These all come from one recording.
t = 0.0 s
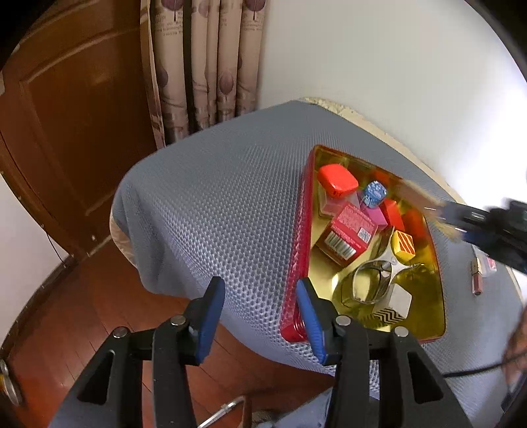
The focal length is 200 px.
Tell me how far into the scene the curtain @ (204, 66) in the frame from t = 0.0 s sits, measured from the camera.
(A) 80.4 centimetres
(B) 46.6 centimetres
B

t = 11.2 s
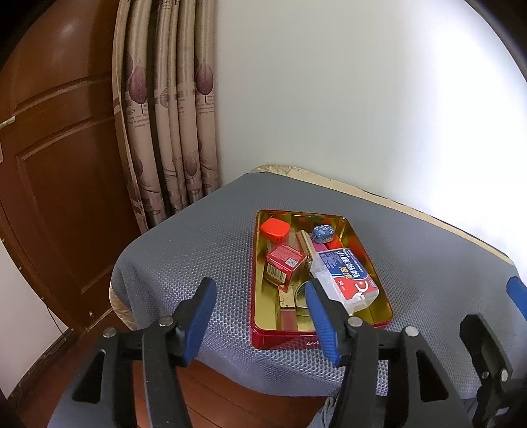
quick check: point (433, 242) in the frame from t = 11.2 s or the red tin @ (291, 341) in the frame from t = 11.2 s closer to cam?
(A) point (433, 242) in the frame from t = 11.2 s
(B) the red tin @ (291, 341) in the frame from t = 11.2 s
B

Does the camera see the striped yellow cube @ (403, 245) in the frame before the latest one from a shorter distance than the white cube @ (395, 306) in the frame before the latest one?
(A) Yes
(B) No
B

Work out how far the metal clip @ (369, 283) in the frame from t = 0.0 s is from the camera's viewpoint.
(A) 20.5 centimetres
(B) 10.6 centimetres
A

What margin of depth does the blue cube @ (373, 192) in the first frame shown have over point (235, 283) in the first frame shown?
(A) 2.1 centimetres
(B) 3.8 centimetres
B

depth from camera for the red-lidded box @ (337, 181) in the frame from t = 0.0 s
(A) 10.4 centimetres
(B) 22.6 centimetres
B

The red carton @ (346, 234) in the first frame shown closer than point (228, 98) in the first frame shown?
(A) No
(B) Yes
B

